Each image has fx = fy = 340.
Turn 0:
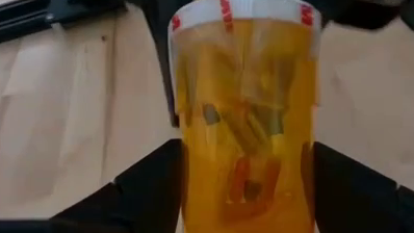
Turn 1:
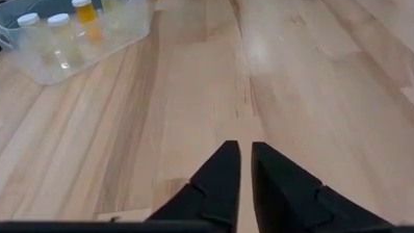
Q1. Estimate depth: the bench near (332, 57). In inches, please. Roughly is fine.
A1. around 15 in

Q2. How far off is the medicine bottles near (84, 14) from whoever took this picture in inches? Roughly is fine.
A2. around 19 in

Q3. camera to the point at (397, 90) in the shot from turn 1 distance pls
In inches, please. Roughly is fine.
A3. around 13 in

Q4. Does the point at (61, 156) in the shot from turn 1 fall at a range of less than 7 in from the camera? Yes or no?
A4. no

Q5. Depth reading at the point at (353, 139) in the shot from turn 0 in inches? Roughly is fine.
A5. around 11 in

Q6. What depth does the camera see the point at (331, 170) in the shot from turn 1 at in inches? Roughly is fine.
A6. around 10 in

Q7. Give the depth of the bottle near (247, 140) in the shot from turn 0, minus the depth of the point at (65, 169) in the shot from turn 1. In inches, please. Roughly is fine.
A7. -9 in

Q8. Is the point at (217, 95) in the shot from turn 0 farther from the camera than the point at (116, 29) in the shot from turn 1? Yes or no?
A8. no

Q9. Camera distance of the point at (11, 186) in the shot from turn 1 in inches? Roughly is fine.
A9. around 12 in

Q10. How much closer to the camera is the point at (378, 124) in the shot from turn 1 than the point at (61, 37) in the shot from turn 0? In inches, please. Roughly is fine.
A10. 7 in

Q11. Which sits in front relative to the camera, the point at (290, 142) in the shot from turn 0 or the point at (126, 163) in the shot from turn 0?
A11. the point at (290, 142) in the shot from turn 0

